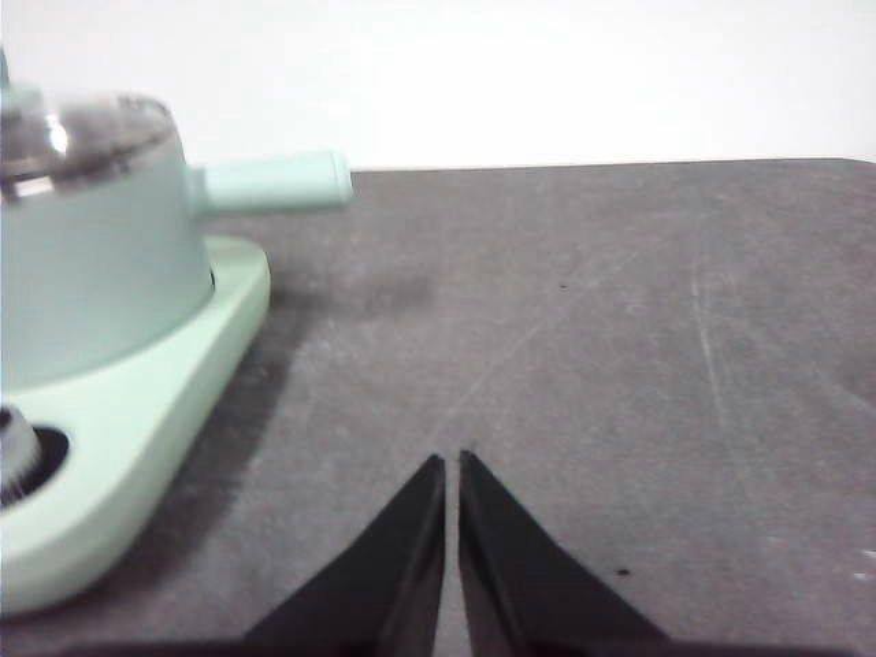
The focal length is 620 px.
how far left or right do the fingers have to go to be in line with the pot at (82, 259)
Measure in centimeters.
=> 15.6 left
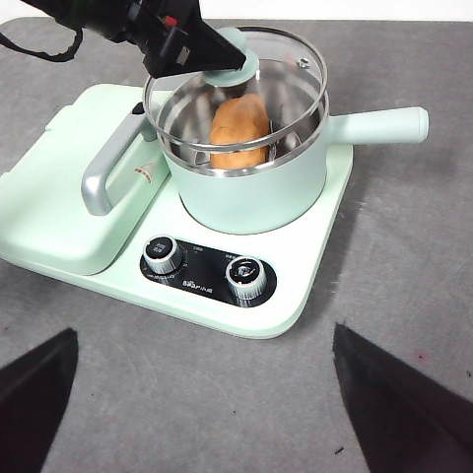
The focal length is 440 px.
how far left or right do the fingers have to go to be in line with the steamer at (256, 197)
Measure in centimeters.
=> 4.4 right
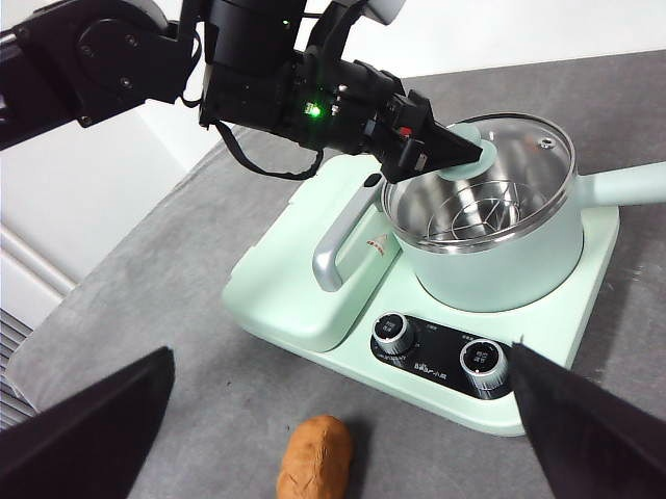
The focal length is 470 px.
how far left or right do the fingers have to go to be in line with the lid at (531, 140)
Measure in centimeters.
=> 15.8 right
